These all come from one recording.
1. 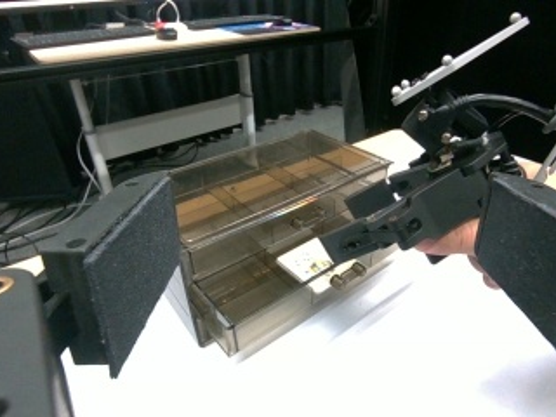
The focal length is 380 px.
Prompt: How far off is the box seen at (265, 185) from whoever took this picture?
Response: 0.422 metres.

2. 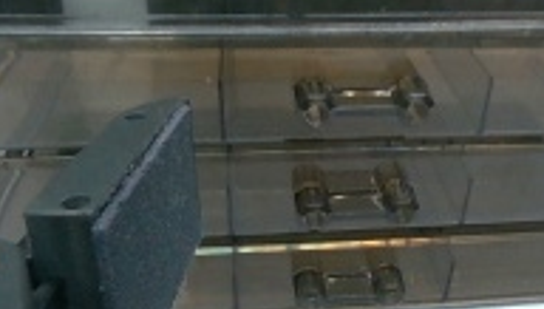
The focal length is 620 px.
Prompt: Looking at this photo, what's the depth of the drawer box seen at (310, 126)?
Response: 0.163 metres.

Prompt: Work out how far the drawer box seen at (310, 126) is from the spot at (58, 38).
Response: 0.064 metres.

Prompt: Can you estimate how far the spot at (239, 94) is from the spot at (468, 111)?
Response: 0.062 metres.

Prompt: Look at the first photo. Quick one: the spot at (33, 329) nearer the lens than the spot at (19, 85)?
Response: Yes.

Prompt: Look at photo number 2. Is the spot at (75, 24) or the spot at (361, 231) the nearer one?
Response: The spot at (75, 24).

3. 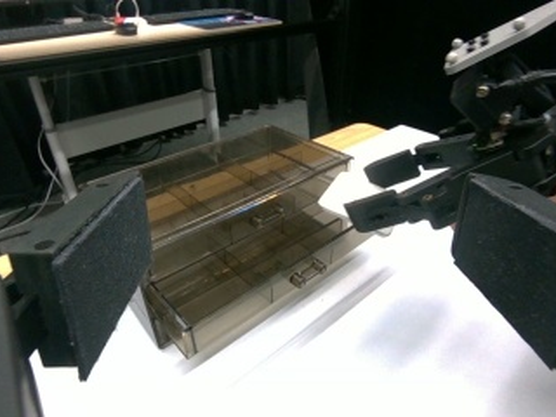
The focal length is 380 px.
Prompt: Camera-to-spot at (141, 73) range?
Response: 2.097 metres.

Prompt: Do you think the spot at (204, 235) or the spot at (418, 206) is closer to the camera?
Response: The spot at (418, 206).

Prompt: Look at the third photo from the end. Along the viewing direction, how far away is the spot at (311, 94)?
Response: 2.914 metres.

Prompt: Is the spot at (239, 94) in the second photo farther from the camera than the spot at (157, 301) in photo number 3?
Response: No.

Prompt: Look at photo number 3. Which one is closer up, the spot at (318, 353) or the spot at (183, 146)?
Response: The spot at (318, 353).

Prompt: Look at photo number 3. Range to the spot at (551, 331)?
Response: 0.073 metres.

